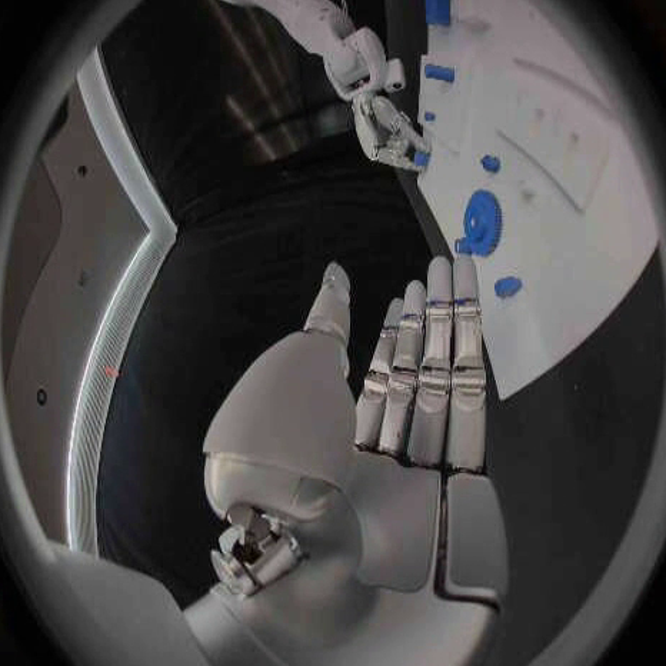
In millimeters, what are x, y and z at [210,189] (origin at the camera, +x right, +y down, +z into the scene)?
(-990, -929, 1244)

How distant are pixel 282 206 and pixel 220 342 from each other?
0.842m

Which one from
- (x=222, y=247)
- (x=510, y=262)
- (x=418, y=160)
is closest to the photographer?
(x=510, y=262)

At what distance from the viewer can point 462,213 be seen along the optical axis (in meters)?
0.224

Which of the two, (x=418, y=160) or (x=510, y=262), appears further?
(x=418, y=160)

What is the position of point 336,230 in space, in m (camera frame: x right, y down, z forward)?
(0.019, -0.451, 1.025)

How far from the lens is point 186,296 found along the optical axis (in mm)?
992

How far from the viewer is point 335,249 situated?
0.963 meters

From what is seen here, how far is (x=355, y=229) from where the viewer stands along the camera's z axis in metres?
1.007

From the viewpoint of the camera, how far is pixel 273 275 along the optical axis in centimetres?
95.2

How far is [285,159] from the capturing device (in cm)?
123.9

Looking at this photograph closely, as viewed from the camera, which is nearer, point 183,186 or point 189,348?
point 189,348

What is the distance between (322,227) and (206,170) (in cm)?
105.8

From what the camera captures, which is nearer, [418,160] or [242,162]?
[418,160]

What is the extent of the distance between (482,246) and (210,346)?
0.993m

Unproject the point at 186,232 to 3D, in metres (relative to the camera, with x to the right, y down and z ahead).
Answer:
(-1.247, -0.688, 1.312)

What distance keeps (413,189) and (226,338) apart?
2.850 ft

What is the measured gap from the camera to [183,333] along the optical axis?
0.873 m

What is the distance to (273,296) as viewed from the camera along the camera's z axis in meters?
0.896

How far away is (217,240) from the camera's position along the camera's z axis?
1173 mm

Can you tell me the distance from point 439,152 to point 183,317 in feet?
4.065

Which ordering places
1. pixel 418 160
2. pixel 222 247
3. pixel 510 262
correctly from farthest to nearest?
pixel 222 247
pixel 418 160
pixel 510 262

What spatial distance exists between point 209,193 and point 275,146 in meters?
0.622
